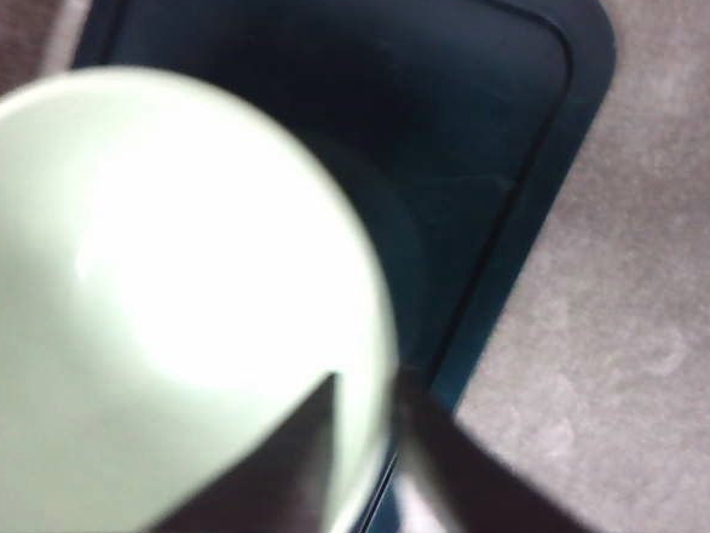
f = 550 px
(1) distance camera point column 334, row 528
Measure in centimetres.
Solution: Roughly 11.9 cm from the viewpoint.
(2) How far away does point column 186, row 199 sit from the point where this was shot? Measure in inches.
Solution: 6.4 in.
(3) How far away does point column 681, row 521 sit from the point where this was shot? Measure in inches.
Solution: Somewhere near 6.6 in.
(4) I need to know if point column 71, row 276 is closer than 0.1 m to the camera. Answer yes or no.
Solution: No.
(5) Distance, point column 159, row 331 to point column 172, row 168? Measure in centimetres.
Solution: Straight line: 5.7 cm.
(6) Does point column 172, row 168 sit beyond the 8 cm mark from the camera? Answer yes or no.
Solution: Yes.
